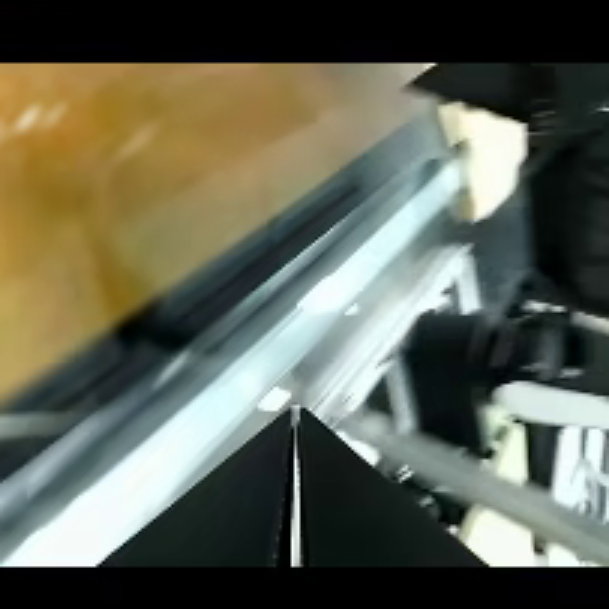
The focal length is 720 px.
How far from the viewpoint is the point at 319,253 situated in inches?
23.02

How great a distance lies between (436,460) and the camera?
520mm

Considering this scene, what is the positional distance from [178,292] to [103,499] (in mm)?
129

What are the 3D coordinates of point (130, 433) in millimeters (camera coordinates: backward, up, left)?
(-410, -74, 100)

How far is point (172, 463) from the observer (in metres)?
0.437

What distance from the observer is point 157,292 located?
0.424m

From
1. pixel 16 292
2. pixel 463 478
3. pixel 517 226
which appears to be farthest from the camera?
pixel 517 226

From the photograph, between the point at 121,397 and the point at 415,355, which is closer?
the point at 121,397

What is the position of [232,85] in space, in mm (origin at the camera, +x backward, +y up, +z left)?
(-472, 142, 47)

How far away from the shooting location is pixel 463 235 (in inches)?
34.67

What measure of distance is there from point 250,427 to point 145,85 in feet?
0.781

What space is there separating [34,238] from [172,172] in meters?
0.108

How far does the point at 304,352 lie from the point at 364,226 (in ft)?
0.486

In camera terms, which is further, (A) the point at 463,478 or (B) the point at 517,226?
(B) the point at 517,226

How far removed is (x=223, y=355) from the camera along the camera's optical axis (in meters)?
0.483

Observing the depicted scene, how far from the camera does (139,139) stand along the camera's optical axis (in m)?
0.401

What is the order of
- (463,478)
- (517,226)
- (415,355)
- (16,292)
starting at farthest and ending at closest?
(517,226), (415,355), (463,478), (16,292)

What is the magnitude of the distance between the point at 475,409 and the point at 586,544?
0.250 metres

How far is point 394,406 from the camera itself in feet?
2.265

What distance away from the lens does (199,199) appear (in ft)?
1.482

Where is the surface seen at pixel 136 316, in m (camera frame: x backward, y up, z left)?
(-0.409, -0.007, 0.096)

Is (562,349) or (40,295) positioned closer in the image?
(40,295)

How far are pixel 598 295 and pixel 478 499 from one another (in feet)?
4.170
